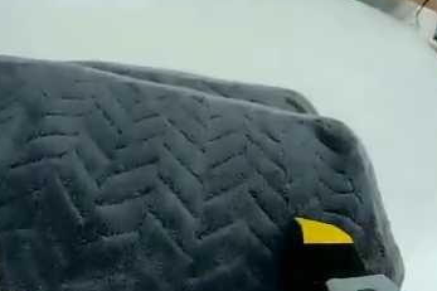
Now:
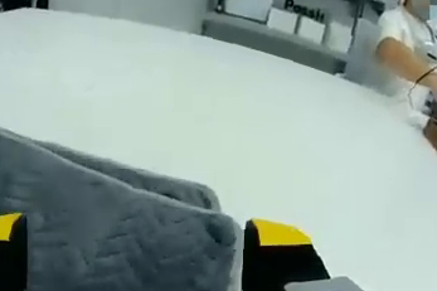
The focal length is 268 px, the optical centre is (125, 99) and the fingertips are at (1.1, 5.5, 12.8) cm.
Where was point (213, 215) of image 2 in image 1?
[317, 119]
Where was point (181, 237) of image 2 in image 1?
[298, 151]
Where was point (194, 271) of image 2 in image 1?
[328, 193]
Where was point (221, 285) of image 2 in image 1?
[363, 201]
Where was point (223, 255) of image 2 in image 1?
[350, 165]
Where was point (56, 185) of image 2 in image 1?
[110, 108]
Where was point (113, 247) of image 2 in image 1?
[222, 179]
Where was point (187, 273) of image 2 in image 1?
[321, 199]
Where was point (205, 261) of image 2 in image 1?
[335, 177]
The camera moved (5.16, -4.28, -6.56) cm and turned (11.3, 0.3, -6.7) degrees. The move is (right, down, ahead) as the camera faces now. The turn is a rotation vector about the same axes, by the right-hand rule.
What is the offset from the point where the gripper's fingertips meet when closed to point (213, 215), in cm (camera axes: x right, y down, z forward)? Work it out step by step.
Same point in image 1: (317, 119)
Lens distortion: too large to triangulate
Depth ≈ 21.2 cm
Right of the camera ≈ 7.8 cm
Down from the camera ≈ 10.2 cm
Offset = (right, down, depth) - fingertips = (7.8, 10.2, 21.2) - (1.1, 5.5, 12.8) = (6.7, 4.7, 8.4) cm
Between the fingers? no
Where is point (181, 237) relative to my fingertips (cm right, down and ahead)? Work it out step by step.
Same point in image 1: (298, 151)
Lens distortion: too large to triangulate
Depth ≈ 19.5 cm
Right of the camera ≈ 4.7 cm
Down from the camera ≈ 11.3 cm
Offset = (right, down, depth) - fingertips = (4.7, 11.3, 19.5) - (1.1, 5.5, 12.8) = (3.6, 5.8, 6.7) cm
Between the fingers? no
